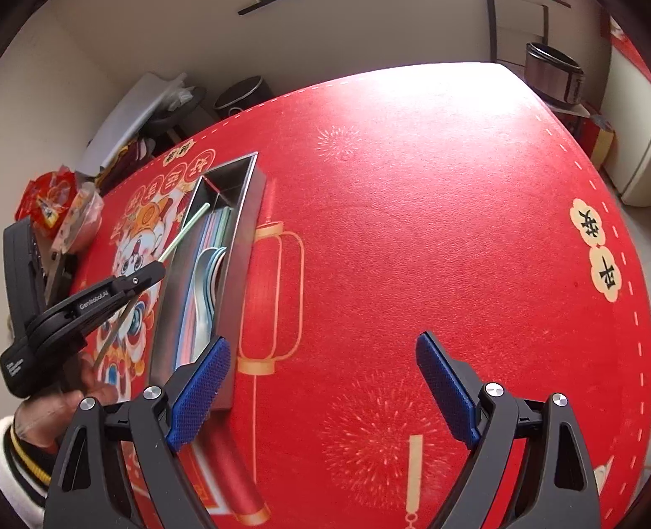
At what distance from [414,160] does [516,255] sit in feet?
0.476

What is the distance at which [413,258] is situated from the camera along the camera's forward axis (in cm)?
21.0

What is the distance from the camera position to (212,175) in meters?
0.306

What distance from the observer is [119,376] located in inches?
10.41

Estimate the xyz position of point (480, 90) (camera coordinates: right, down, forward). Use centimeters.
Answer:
(23.6, -26.6, 27.5)

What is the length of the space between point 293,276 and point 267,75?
1.129m

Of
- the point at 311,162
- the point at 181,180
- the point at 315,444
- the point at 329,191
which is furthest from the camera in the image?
the point at 181,180

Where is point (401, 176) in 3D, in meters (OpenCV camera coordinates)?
(0.078, -0.091, 0.249)

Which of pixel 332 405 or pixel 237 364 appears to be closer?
pixel 332 405

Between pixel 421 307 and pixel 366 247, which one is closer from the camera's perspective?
pixel 421 307

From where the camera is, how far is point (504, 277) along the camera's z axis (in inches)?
6.93

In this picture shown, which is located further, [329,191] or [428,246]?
[329,191]

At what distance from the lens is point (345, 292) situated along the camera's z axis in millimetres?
217

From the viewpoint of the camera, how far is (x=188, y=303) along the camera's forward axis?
26.2 cm

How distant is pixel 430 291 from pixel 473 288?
0.037 metres

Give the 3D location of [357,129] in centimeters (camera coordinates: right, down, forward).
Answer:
(4.2, -17.6, 30.3)

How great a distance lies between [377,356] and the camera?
0.610ft

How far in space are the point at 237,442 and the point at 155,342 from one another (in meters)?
0.129

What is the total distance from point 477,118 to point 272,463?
0.439 metres

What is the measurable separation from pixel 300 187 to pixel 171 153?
0.421m

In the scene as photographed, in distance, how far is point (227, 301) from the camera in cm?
21.4

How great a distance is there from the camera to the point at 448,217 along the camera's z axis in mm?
214

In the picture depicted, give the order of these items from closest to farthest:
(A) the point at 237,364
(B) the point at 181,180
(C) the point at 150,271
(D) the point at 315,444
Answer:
(D) the point at 315,444 < (C) the point at 150,271 < (A) the point at 237,364 < (B) the point at 181,180
